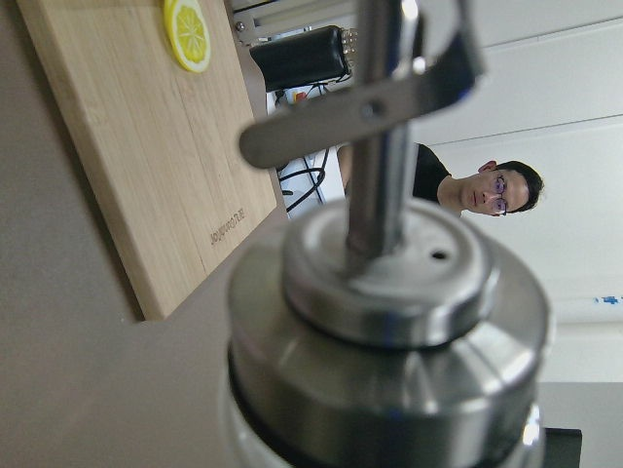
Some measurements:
Q: Depth reading at the surface at (65, 452)? No need to be exact.
A: 25 centimeters
Q: Estimate how far from the lens the surface at (586, 137) is. No need to be exact.
A: 203 centimeters
Q: Please give distance of the surface at (74, 274) from the surface at (586, 137). No need to be exact.
A: 229 centimeters
Q: Check: the surface at (418, 301) nearer than 20 centimeters to camera? Yes or no?
A: Yes
Q: Of the surface at (91, 103) and the surface at (318, 353), is the latter farther from the camera? Yes or no?
A: No
Q: Now find how far the surface at (418, 301) is from the surface at (65, 452). No need to be exact.
A: 24 centimeters
Q: Quick one: depth of the surface at (74, 274)? No need to be exact.
A: 27 centimeters
Q: How far is the surface at (245, 22) from where the picture was taken? No need to be exact.
A: 49 centimeters
